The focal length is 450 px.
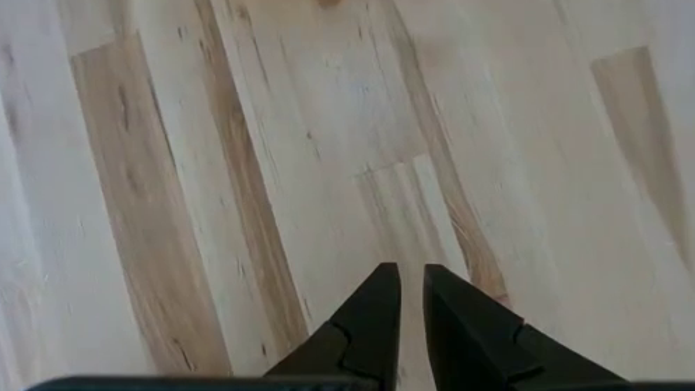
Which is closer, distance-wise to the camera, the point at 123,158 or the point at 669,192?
the point at 669,192

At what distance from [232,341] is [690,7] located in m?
0.298

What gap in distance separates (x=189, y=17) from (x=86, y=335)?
7.27 inches

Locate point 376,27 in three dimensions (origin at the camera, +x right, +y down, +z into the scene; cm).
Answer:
(1.6, -9.2, 25.0)

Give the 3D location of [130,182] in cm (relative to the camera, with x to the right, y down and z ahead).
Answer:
(-11.9, -0.7, 25.5)

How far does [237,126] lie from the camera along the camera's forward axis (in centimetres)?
25.2

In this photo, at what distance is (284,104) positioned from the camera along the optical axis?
0.251m

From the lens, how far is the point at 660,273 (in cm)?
21.6

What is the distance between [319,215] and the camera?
0.240 m

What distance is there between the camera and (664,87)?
0.747ft

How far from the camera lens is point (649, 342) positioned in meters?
0.212

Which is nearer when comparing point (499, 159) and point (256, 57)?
point (499, 159)

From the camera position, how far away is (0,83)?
0.273 meters

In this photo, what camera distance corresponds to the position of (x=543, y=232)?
8.88 inches

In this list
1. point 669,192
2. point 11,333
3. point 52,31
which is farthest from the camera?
point 52,31

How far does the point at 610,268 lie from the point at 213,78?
0.233 m

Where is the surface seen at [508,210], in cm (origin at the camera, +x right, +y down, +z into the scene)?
(8.3, 0.8, 22.9)

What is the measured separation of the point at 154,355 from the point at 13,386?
0.265ft

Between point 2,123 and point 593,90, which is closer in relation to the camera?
point 593,90

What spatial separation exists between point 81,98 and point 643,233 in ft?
1.025

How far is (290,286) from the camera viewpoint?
0.237 m

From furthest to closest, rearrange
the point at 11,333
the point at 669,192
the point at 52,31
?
the point at 52,31, the point at 11,333, the point at 669,192

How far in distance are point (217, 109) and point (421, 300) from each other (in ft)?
0.496
